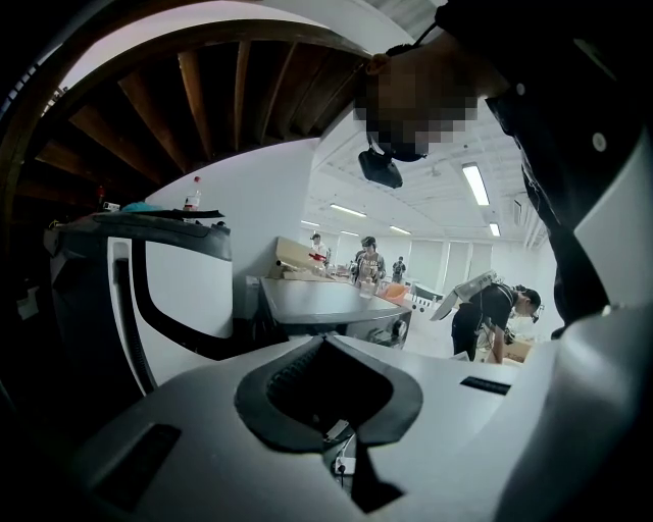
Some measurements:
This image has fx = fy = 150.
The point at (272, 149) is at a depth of 1.48 m.
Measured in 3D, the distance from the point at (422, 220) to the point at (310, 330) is 4.93 m.
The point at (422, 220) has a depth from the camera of 4.04 m.
